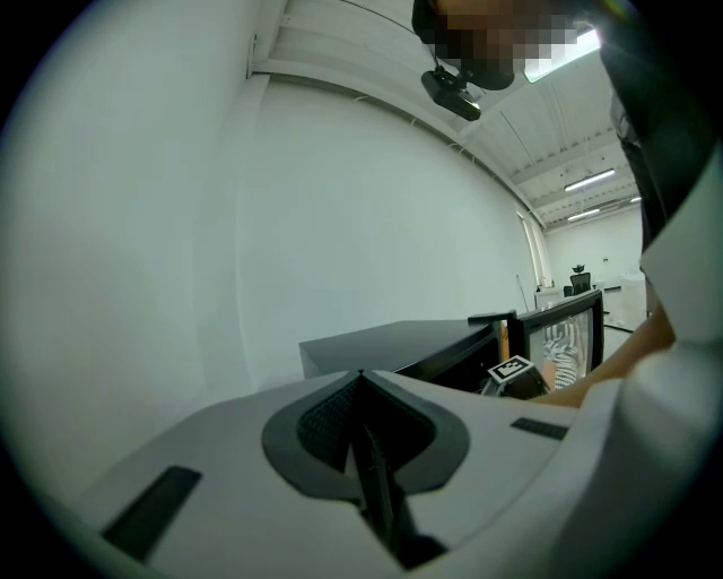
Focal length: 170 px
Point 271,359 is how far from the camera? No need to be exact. 53 cm
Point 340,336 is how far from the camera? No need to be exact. 47 cm
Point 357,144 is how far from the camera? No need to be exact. 88 cm
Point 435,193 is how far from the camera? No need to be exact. 114 cm
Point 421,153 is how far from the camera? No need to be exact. 119 cm
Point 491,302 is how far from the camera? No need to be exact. 129 cm
